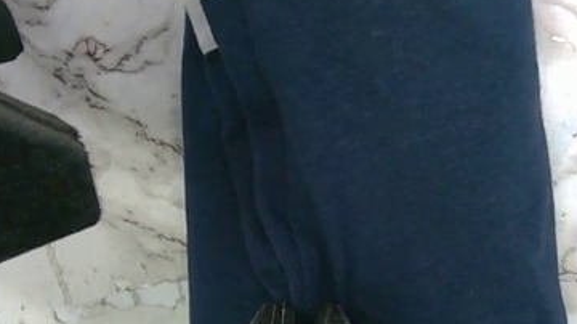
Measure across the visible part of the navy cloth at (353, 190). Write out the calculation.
True span: about 8.3 cm
Opposite edges: (189, 210), (548, 168)
Apparent span = sqrt((548 - 189)^2 + (210 - 168)^2) = 361 px
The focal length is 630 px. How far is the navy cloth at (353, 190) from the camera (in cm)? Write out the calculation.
Depth = focal length * true span / apparent span = 630 * 8.3 / 361 = 14.5 cm
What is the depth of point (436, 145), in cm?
12.9
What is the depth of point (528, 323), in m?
0.132
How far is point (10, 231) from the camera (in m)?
0.082
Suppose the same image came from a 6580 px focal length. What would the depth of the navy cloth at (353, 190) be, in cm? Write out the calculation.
Depth = focal length * true span / apparent span = 6580 * 8.3 / 361 = 151.3 cm
